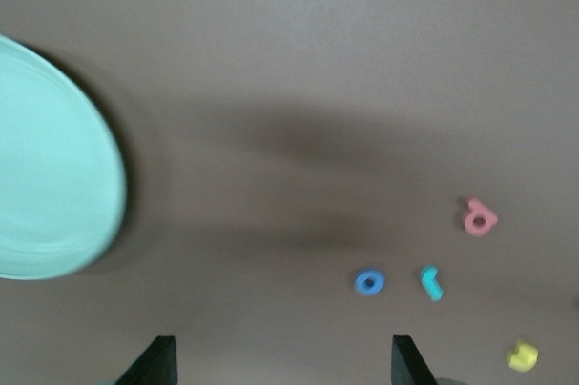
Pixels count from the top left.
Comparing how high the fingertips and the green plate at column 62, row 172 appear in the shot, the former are lower.
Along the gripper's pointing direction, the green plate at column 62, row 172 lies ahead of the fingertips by 14.7 cm.
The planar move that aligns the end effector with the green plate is 19.4 cm to the left and 7.6 cm up.
